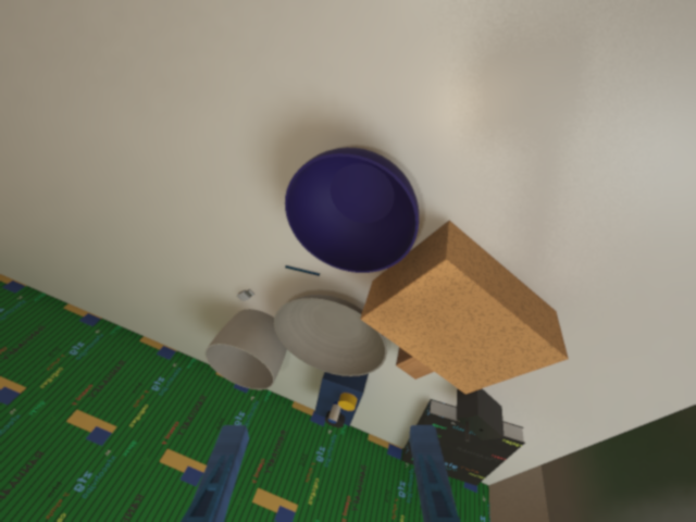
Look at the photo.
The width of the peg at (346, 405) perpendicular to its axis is 3.0 cm.
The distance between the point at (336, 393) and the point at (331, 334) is 11.6 cm.
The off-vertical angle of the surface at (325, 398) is 90°.
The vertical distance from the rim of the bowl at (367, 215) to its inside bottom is 5.5 cm.
